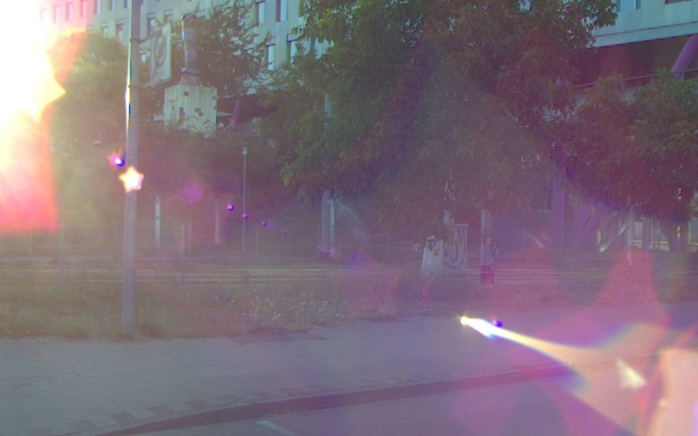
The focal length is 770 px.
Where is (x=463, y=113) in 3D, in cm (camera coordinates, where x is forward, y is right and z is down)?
(1436, 209, -184)

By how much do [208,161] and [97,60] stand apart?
25.2 metres

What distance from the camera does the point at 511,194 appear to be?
50.5ft

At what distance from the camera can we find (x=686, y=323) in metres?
12.2

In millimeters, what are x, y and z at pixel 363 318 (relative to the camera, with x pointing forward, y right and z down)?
(10894, 189, 1373)

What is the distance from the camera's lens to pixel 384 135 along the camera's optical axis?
47.1 ft

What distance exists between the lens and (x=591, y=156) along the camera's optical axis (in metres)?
18.0

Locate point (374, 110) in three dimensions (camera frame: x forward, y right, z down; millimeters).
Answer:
(14402, 451, -1933)

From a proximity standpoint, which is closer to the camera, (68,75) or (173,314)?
(173,314)

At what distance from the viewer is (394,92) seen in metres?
15.5

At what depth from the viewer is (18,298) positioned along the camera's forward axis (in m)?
11.6

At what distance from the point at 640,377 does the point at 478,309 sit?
4.28 meters

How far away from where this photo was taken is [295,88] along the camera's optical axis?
102 feet

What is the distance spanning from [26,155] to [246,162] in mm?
10400

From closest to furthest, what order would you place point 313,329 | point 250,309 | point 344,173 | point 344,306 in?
point 313,329 < point 250,309 < point 344,306 < point 344,173

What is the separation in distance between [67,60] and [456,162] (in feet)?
145

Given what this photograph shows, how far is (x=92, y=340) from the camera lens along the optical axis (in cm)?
822

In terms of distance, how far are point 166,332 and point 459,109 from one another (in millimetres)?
7509

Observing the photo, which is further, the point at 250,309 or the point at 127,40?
the point at 250,309

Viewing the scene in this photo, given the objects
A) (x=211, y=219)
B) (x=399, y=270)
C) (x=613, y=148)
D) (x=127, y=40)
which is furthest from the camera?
(x=211, y=219)

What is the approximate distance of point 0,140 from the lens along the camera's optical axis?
3387 cm

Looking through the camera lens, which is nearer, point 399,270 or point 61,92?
point 399,270

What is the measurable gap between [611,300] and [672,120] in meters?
7.14
